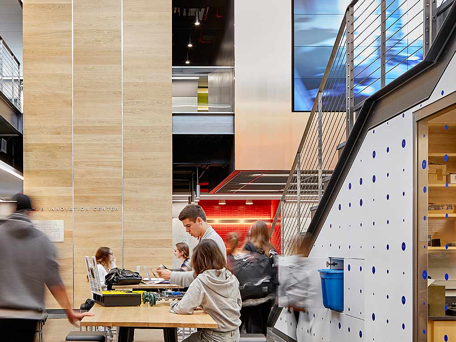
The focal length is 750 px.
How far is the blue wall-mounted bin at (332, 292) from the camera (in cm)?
691.8
